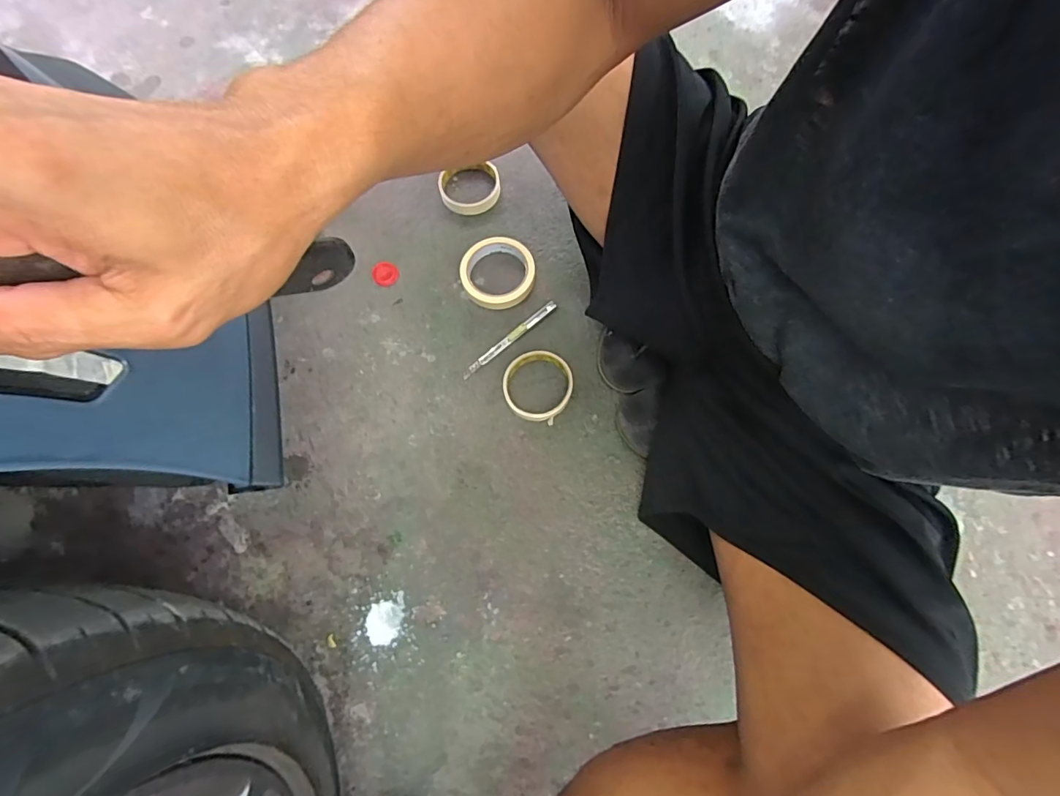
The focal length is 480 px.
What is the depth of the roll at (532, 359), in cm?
58.9
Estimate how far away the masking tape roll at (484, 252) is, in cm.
63.5
